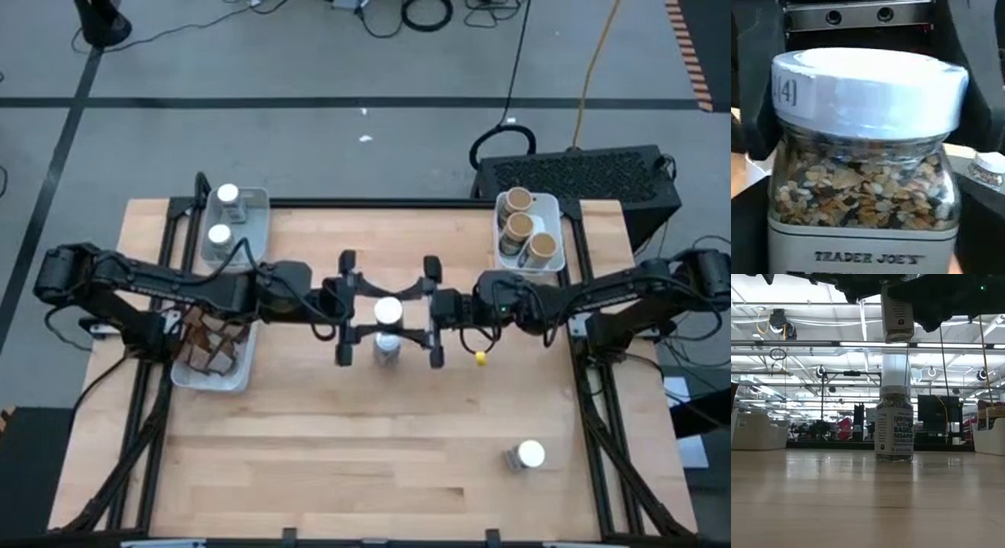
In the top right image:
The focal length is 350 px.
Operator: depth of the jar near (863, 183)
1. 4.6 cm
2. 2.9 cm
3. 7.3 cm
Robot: 3
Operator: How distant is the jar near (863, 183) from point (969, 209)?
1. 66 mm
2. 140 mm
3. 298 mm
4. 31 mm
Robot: 4
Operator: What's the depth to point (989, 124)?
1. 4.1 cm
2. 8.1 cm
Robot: 2
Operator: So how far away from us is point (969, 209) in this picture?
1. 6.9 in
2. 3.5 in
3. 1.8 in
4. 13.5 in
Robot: 2
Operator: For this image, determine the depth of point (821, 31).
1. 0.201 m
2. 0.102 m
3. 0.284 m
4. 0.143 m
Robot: 4
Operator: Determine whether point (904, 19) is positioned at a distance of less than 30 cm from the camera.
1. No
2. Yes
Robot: 2
